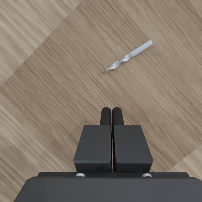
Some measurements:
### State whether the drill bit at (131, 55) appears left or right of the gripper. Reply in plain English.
To bring the tool in line with the drill bit at (131, 55), nudge it right.

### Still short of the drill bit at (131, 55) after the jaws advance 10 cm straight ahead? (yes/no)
no

